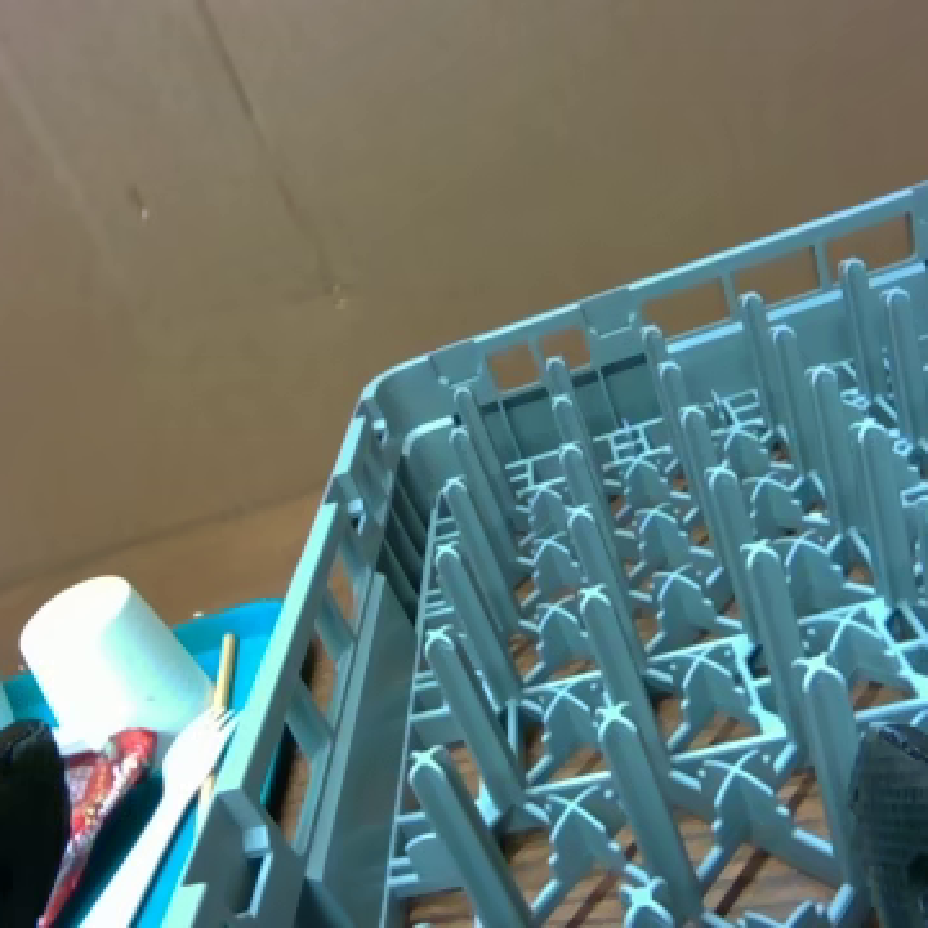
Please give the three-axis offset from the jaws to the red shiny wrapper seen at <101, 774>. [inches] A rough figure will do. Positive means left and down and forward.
[7, 9, 8]
